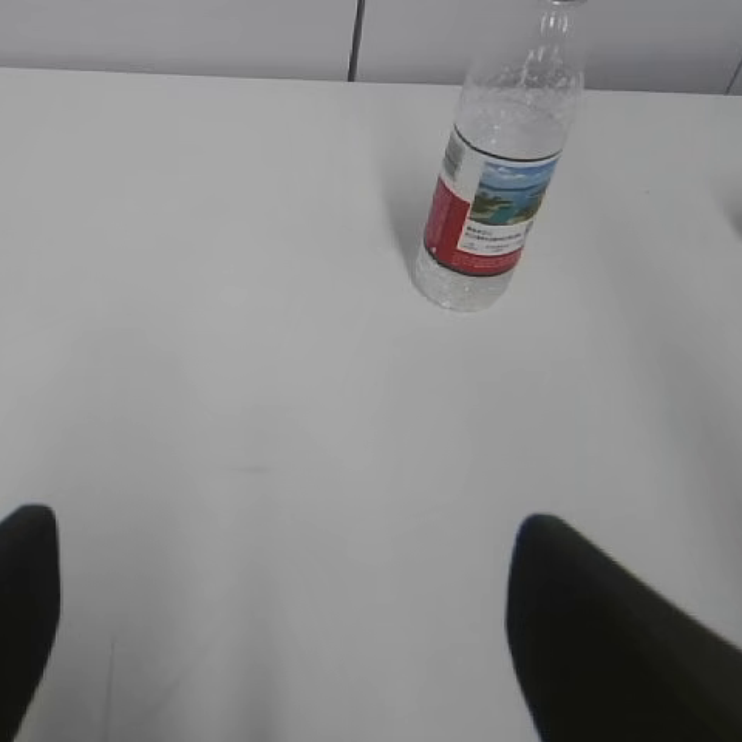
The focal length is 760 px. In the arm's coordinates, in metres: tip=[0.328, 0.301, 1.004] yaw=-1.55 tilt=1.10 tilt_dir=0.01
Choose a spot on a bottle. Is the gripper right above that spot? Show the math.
Bottle: pixel (496, 170)
Where the gripper would land: below the picture
Error right in the picture ≈ 0.118 m
Error up in the picture ≈ 0.293 m
Picture right, in the arm's axes = (cos(yaw), sin(yaw)) = (cos(-1.55), sin(-1.55)) = (0.021, -1.000)
Picture up, in the arm's axes = (-sin(yaw), cos(yaw)) = (1.000, 0.021)
Move = error right * picture right + error up * picture up = 0.118 * (0.021, -1.000) + 0.293 * (1.000, 0.021) = (0.295, -0.112) m
Target = tip + move = (0.328, 0.301) + (0.295, -0.112) = (0.623, 0.189) m
Distance to move = sqrt(0.295^2 + (-0.112)^2) = 0.316 m
Lined up (within 0.02 m)? 0.316 >= 0.02, so no
